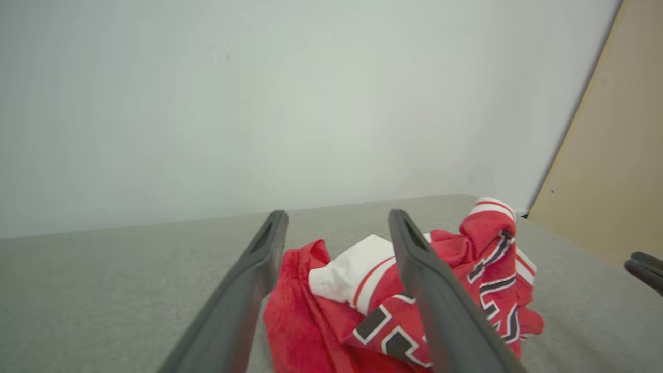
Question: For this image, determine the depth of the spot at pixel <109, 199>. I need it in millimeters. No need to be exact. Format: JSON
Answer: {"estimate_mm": 523}

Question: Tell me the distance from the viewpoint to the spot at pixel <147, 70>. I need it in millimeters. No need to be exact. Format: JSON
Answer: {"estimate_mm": 471}

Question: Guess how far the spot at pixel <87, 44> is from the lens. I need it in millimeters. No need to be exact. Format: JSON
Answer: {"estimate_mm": 420}

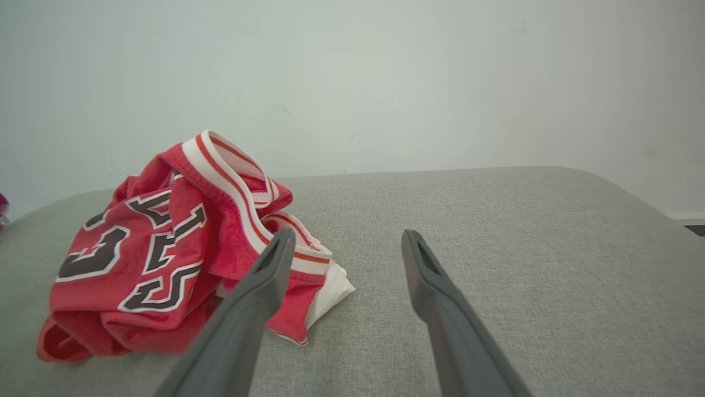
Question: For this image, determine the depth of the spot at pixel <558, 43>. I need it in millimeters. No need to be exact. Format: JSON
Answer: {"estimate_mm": 528}

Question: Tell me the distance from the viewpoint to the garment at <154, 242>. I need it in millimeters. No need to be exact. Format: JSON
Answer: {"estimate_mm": 174}

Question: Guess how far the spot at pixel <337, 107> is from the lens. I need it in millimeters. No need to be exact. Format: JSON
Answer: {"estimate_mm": 643}

